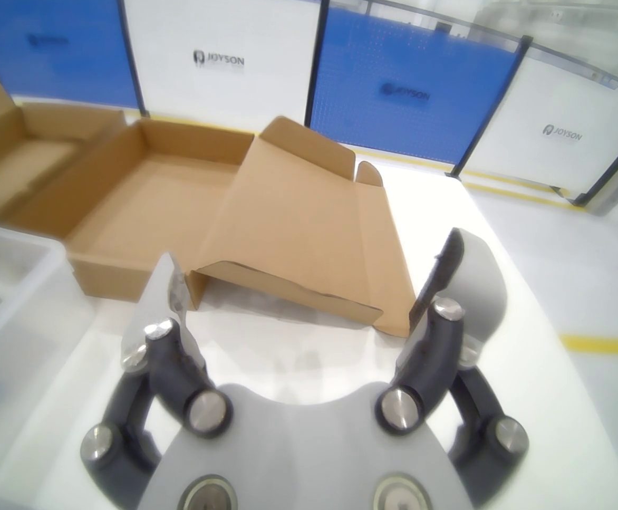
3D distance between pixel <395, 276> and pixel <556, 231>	2.81 m
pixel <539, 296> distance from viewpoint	1.63 m
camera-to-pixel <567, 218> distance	2.38 m
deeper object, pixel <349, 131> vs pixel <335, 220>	pixel <349, 131>
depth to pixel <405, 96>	2.00 m
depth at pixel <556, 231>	2.18 m
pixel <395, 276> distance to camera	0.36 m
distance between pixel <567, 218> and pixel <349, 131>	2.37 m
